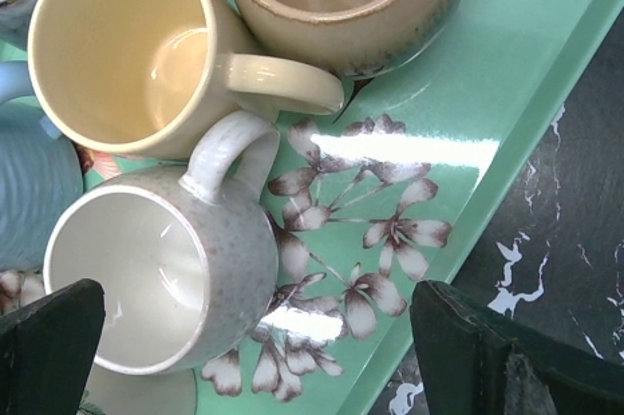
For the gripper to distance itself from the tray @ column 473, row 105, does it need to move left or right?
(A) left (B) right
(A)
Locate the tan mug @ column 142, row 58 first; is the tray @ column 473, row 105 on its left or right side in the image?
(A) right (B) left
(A)
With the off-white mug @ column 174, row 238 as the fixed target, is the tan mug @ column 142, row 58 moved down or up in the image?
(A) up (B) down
(B)
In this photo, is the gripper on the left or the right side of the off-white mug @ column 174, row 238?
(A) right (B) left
(A)
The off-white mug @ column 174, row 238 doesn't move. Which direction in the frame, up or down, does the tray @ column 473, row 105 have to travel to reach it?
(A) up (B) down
(B)
